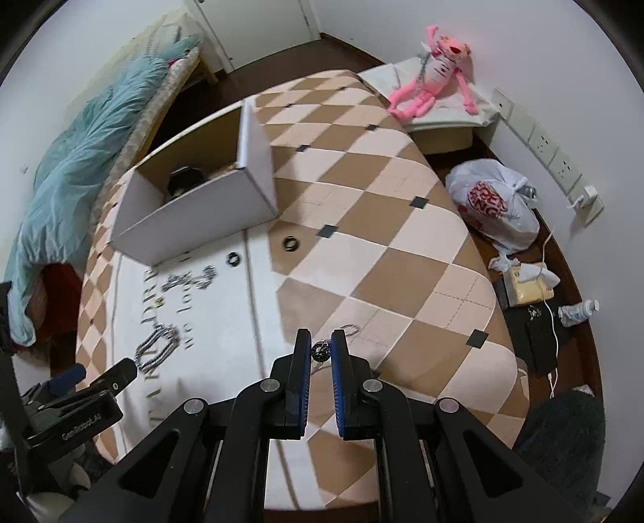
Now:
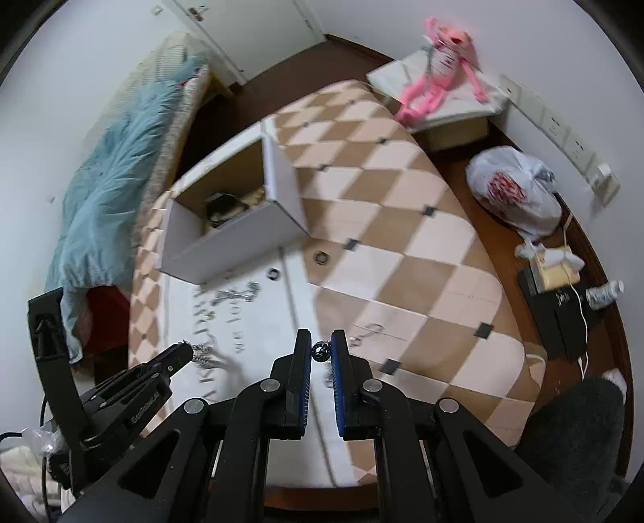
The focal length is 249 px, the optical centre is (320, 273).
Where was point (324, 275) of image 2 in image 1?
[292, 263]
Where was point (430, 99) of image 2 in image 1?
[418, 104]
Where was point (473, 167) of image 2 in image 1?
[453, 176]
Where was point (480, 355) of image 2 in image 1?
[472, 366]
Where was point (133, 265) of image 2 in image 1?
[90, 243]
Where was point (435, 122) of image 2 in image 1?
[420, 126]
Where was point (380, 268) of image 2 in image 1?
[360, 260]
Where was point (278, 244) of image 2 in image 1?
[243, 225]
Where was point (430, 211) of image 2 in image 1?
[420, 203]
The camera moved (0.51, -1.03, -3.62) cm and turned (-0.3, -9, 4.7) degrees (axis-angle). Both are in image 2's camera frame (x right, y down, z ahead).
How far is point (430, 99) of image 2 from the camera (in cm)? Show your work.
In image 1: (418, 104)
Lens distortion: too large to triangulate
Depth: about 55.6 cm
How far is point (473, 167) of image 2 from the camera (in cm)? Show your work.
In image 1: (453, 176)
Lens distortion: too large to triangulate
Depth: about 57.1 cm
